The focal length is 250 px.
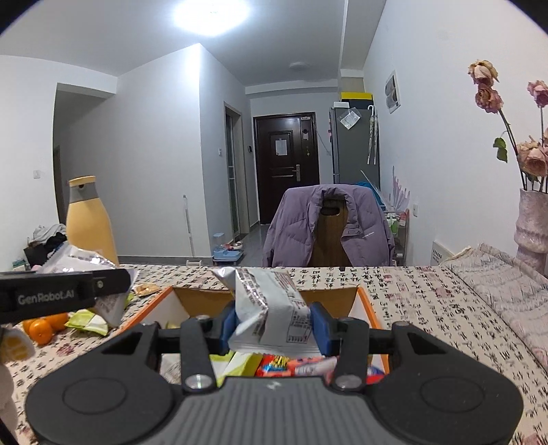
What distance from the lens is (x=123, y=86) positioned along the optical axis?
8.092 ft

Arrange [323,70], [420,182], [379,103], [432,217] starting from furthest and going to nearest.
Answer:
[323,70], [379,103], [420,182], [432,217]

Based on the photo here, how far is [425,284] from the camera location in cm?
51.2

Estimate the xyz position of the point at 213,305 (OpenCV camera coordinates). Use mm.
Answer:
(-106, 101, 426)

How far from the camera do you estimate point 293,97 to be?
4.15 meters

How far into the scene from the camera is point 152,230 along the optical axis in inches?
115.66

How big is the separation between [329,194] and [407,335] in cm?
110.8

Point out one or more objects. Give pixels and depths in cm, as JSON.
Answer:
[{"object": "open orange box", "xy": [372, 313], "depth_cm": 30.6}, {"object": "crinkly silver packet", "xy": [271, 308], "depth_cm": 11.8}]

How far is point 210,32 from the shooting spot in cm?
203.7

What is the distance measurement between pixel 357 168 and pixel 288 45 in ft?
6.22

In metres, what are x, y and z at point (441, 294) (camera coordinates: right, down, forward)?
(0.360, 0.101, 0.459)

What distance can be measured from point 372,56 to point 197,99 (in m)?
2.09

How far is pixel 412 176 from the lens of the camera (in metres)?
1.68

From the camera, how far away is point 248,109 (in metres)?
4.26

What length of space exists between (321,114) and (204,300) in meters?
4.66

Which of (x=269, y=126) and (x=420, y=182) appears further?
(x=269, y=126)

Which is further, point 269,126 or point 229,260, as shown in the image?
point 269,126

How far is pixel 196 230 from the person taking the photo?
112.24 inches
